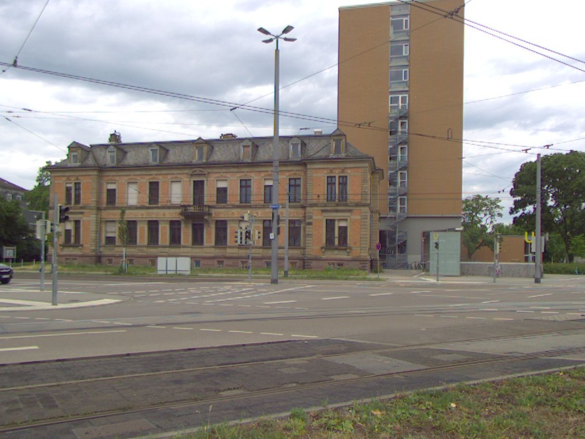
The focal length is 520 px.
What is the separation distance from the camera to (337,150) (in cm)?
5209

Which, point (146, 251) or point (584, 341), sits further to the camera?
point (146, 251)

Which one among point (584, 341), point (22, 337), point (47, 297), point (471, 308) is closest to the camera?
point (22, 337)

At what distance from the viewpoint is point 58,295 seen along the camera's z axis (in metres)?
18.2

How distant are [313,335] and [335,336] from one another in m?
0.41

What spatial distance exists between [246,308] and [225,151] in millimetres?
42787

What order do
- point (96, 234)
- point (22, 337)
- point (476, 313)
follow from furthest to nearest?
point (96, 234)
point (476, 313)
point (22, 337)

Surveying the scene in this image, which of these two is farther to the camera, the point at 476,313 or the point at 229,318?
the point at 476,313

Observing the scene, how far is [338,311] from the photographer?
14591 millimetres

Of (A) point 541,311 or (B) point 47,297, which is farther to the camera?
(B) point 47,297

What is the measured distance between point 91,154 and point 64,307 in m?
47.8

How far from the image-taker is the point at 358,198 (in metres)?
51.1

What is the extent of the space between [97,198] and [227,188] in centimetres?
1519

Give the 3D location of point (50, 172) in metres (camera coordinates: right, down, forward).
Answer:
(-27.42, -5.19, 57.58)

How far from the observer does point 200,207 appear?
177ft

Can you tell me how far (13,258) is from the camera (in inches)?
2402

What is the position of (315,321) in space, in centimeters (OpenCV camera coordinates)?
(52, 228, 1208)

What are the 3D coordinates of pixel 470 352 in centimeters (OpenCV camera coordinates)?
(283, 205, 841)

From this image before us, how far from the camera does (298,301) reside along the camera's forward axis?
17.4 m

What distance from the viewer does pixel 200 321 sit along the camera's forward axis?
11.8 m

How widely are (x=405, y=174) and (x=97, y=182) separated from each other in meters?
43.7

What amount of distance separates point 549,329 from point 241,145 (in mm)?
45686

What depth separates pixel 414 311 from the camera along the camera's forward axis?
15054mm
